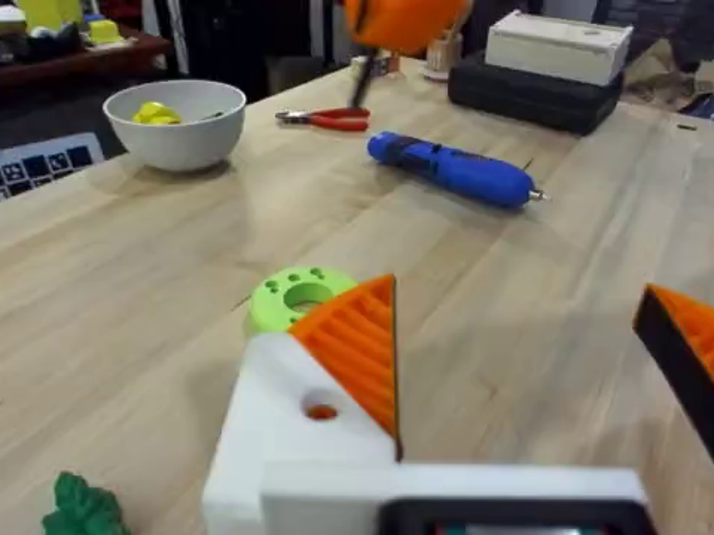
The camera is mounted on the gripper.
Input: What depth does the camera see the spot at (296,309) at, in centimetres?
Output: 43.7 centimetres.
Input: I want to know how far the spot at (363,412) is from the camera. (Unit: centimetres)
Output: Roughly 13.3 centimetres from the viewpoint.
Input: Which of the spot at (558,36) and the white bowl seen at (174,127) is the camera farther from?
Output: My answer is the spot at (558,36).
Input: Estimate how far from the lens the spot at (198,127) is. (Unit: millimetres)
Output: Roughly 572 millimetres.
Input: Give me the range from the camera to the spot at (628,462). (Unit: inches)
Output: Its depth is about 12.8 inches.
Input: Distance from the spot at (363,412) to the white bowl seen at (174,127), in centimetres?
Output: I get 50.2 centimetres.
